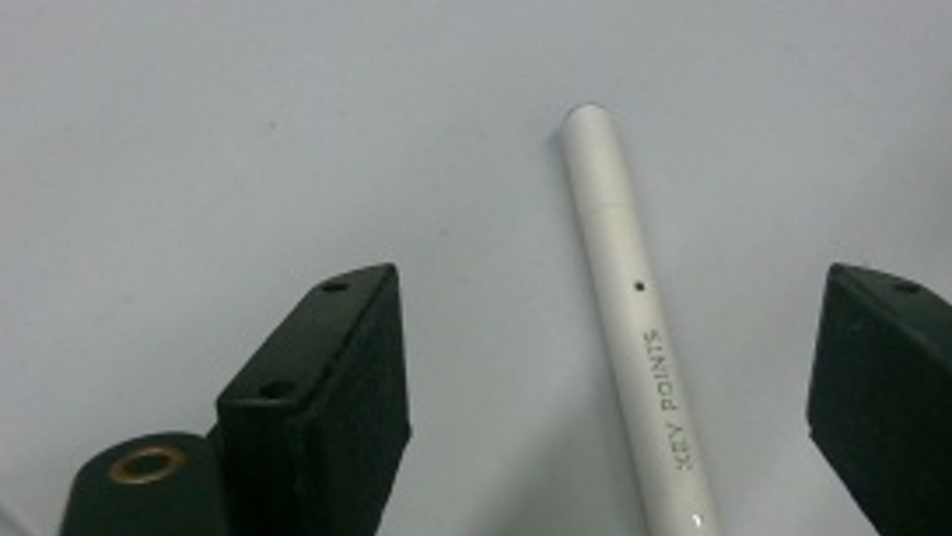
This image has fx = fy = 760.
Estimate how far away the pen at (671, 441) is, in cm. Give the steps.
Actual size ≈ 1.2 cm
Edges: (633, 452), (694, 436)
Size in the image = √((694 − 633)² + (452 − 436)²) = 63 px
Distance = focal length × actual size ÷ size in the image = 760 × 1.2 ÷ 63 = 14.5 cm
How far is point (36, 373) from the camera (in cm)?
15.0
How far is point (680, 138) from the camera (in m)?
0.190
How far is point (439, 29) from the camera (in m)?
0.195
